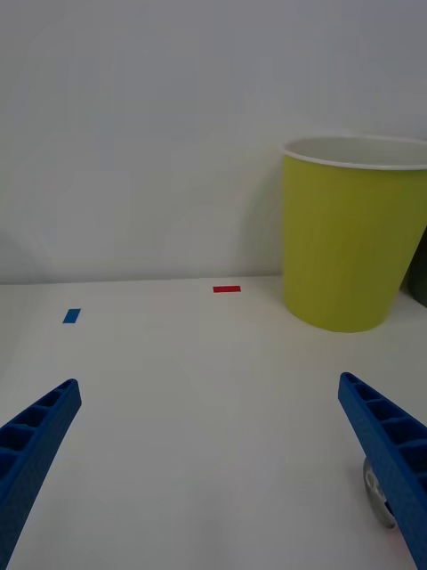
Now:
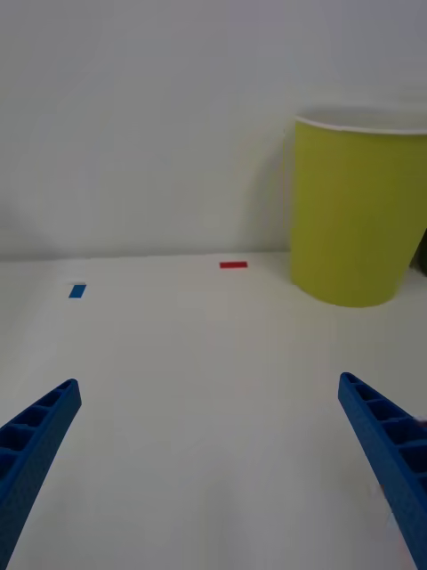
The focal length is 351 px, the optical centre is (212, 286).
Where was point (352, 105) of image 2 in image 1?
[340, 137]
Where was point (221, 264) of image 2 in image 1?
[214, 289]
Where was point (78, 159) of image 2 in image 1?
[75, 187]
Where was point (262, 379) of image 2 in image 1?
[255, 407]
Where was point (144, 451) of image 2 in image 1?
[136, 483]
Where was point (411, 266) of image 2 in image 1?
[401, 290]
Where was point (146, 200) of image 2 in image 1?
[141, 226]
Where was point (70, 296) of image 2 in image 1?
[64, 321]
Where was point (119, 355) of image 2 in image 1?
[112, 382]
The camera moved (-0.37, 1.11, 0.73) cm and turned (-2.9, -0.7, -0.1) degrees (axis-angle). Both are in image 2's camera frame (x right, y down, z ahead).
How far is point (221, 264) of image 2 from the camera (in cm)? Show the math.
In image 1: (214, 289)
Lens distortion: small
Corrected for the turn = (214, 289) rotated by (2.9, 0.7, 0.1) degrees = (218, 271)
Shift in y = 271 − 264 = 7 px, too small to triangulate
Depth ≈ 58.6 cm
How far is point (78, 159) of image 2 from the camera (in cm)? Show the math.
In image 1: (75, 187)
Lens distortion: small
Corrected for the turn = (75, 187) rotated by (2.9, 0.7, 0.1) degrees = (78, 168)
Shift in y = 168 − 159 = 9 px, too small to triangulate
Depth ≈ 52.7 cm
